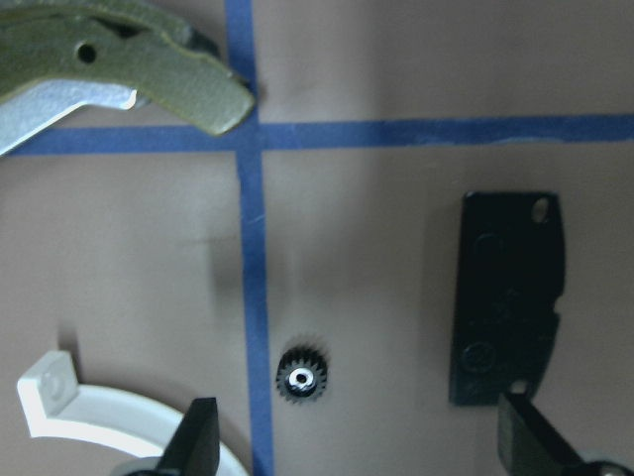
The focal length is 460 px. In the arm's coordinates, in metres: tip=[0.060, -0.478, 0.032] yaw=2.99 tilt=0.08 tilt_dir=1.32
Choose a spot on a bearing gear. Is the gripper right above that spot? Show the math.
Bearing gear: pixel (302, 369)
Spot straight below the gripper: (349, 354)
Offset right in the picture ≈ -0.021 m
Offset up in the picture ≈ -0.002 m
Picture right, in the arm's axes = (cos(yaw), sin(yaw)) = (cos(2.99), sin(2.99)) = (-0.989, 0.151)
Picture up, in the arm's axes = (-sin(yaw), cos(yaw)) = (-0.151, -0.989)
Move = offset right × picture right + offset up × picture up = -0.021 × (-0.989, 0.151) + (-0.002) × (-0.151, -0.989) = (0.021, -0.001) m
Goal = tip + move = (0.060, -0.478) + (0.021, -0.001) = (0.081, -0.479) m
Length of the move = √(0.021² + (-0.001)²) = 0.021 m
Lined up (within 0.02 m)? 0.021 ≥ 0.02, so no
